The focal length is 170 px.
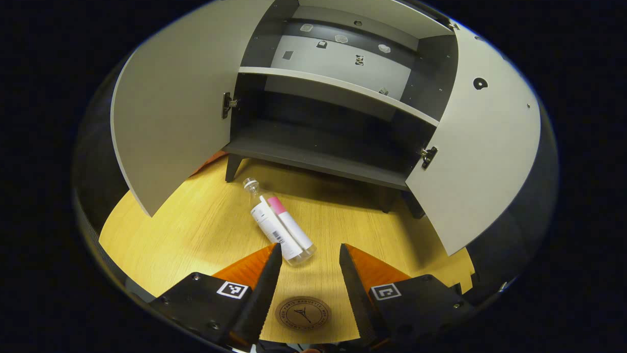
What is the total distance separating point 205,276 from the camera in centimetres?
6.1

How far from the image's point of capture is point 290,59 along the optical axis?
1.331 feet

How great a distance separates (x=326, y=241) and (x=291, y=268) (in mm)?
103

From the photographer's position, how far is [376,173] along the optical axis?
358mm

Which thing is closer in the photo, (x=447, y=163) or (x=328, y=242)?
(x=447, y=163)

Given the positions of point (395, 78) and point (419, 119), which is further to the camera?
point (395, 78)

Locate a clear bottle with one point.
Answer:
(281,227)

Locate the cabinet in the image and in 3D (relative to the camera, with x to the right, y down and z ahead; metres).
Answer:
(339, 84), at (0.047, -0.187, 0.247)

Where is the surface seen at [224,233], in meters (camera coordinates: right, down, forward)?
(-0.178, 0.128, 0.270)

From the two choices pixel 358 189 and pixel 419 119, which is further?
pixel 358 189

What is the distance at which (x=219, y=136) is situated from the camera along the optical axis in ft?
0.880

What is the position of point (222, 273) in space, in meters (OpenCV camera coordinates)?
(-0.060, 0.072, 0.076)

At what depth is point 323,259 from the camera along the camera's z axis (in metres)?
0.283

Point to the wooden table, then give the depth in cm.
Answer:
(192, 232), 24.4 cm

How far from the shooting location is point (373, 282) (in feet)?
0.243

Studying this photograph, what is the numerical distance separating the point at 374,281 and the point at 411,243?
1.287ft

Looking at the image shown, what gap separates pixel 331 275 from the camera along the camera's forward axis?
0.255 metres

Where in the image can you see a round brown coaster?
[302, 313]

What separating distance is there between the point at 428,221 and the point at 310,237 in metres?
0.432

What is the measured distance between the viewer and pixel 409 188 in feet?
1.096

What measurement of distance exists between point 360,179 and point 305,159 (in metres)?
0.126
